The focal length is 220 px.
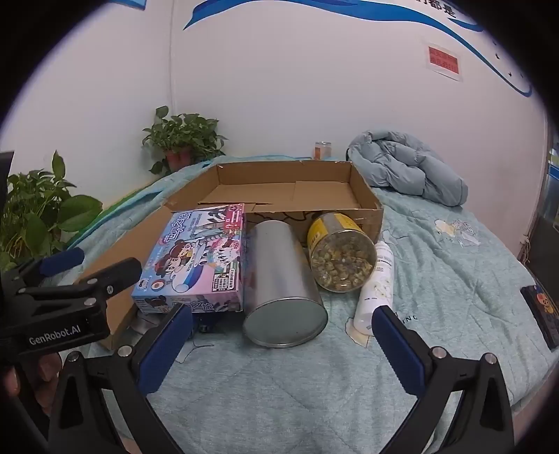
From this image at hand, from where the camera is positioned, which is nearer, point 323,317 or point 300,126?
point 323,317

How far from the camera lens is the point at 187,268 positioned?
221mm

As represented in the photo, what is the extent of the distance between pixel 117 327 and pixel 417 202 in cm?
73.9

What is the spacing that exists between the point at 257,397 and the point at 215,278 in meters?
0.130

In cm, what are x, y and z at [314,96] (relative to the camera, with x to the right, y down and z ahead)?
(16.8, -75.0, 92.5)

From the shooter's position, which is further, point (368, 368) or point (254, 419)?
point (368, 368)

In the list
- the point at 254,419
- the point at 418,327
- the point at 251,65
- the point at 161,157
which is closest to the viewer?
the point at 254,419

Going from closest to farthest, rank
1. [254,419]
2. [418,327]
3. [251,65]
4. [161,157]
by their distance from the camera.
[254,419]
[418,327]
[251,65]
[161,157]

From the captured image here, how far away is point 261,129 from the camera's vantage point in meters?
1.047

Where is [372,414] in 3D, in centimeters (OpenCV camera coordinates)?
(8.6, 16.5, 14.0)

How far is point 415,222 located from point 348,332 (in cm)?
34.0

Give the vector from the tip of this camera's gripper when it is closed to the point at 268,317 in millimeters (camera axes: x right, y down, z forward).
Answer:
(-13, 35, 61)

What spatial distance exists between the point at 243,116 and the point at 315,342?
1.148 meters

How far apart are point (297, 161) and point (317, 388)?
0.600 metres

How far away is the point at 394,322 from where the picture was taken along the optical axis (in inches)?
3.27

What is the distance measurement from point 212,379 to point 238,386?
0.030 m

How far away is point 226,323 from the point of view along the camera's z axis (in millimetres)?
256

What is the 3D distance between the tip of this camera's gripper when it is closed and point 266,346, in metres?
0.117

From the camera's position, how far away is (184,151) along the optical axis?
94.8cm

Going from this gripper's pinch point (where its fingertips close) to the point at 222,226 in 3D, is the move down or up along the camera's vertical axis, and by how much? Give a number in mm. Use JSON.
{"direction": "up", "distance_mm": 56}

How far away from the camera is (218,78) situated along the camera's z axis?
898 mm

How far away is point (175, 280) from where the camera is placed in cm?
20.6

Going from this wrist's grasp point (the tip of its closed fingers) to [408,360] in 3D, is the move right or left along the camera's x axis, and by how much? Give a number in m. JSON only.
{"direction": "right", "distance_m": 0.049}

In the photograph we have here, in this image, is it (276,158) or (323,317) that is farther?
(276,158)

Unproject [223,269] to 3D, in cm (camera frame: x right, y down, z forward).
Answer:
(-6.1, 2.9, 21.7)

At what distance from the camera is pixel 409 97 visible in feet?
2.729

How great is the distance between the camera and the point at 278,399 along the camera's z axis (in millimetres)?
168
